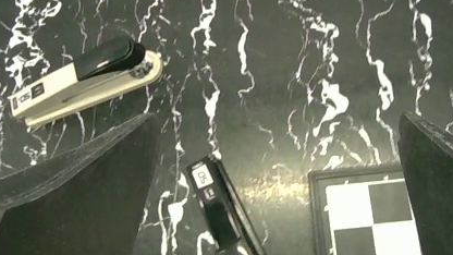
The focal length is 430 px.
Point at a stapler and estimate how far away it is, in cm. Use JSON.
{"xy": [118, 68], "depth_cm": 41.5}
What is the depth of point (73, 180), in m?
0.089
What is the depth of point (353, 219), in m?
0.374
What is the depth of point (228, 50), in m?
0.465
